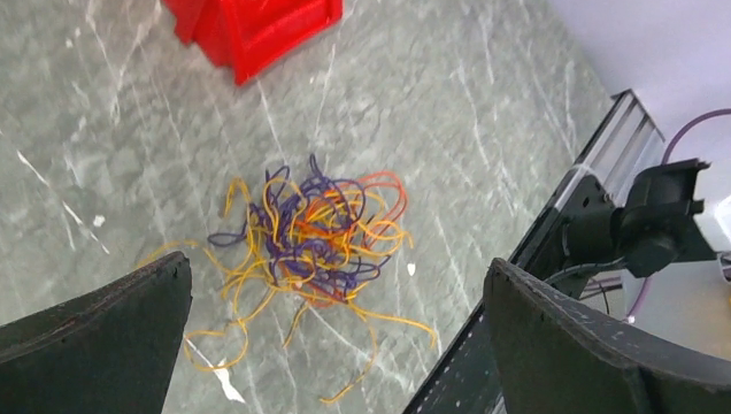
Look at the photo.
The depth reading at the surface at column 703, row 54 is 61.1 cm.
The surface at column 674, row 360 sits 7.4 cm from the camera.
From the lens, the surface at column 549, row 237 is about 52.4 cm away.
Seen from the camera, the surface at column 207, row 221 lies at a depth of 34.6 cm.
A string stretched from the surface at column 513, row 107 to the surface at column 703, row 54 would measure 26.9 cm.
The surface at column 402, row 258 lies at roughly 42.8 cm from the camera.
